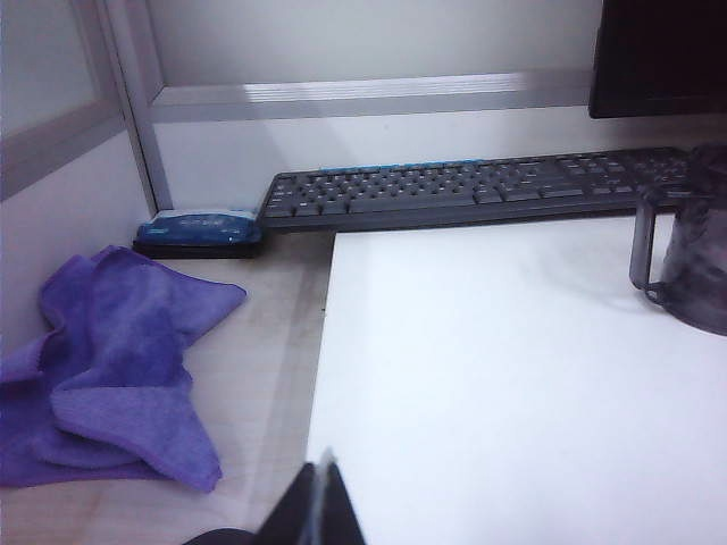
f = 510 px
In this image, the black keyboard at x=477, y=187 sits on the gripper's right.
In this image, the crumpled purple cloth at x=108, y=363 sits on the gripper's left.
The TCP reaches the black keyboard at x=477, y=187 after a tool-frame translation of 0.103 m to the right, 0.084 m down and 0.397 m forward.
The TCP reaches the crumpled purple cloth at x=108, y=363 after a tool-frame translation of 0.167 m to the left, 0.138 m down and 0.204 m forward.
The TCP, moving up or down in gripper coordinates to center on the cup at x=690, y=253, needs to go 0.060 m down.
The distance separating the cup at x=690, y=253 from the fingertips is 0.296 m.
